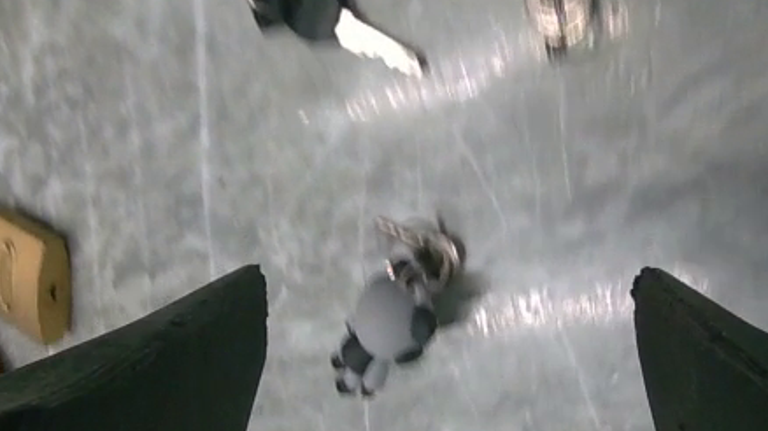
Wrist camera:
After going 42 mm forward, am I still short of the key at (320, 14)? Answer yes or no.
yes
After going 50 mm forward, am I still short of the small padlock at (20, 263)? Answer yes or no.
yes
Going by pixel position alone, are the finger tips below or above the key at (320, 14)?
below
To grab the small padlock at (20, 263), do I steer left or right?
left
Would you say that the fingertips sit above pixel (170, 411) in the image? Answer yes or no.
yes
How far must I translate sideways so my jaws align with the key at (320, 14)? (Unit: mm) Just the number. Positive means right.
-45
